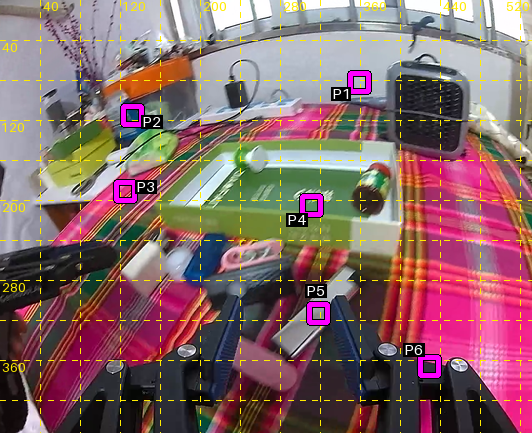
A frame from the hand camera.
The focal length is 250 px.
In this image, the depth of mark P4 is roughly 24.6 centimetres.
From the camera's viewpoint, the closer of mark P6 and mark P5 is mark P6.
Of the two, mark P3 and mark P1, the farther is mark P1.
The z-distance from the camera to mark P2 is 63.5 centimetres.
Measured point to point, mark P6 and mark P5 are 9.0 centimetres apart.
